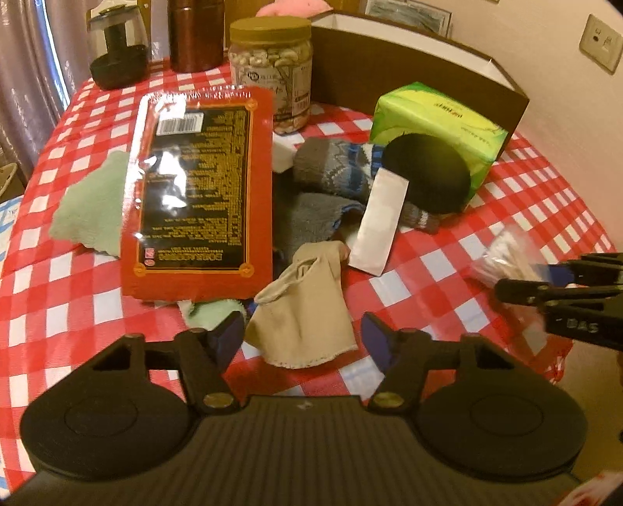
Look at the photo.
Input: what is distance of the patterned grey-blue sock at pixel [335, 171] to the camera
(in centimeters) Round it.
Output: 24 centimeters.
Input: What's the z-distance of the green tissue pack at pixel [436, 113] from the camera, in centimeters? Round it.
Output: Estimated at 24 centimeters.
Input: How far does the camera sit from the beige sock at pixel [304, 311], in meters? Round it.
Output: It's about 0.17 meters away.
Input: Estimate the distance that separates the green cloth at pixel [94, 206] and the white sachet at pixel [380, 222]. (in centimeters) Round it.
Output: They're about 24 centimeters apart.
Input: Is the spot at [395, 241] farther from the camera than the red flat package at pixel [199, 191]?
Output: Yes
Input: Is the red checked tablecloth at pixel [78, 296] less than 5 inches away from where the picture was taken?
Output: No
